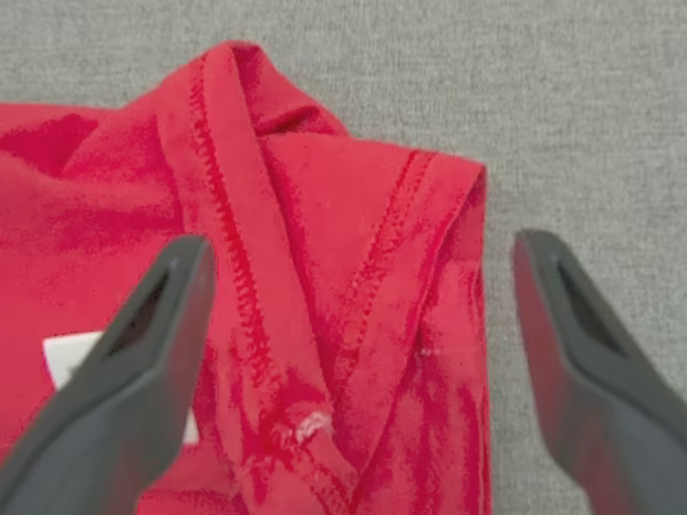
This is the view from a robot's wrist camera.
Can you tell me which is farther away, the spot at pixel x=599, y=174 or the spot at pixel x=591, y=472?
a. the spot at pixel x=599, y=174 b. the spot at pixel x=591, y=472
a.
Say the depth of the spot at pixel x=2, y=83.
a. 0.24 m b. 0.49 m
a.
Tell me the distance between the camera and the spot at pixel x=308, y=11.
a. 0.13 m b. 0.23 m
b.
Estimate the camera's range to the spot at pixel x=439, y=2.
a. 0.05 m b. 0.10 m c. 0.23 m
c.
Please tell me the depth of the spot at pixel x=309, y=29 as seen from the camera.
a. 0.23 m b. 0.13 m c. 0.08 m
a.
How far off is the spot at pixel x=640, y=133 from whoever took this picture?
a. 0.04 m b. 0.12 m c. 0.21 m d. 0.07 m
c.
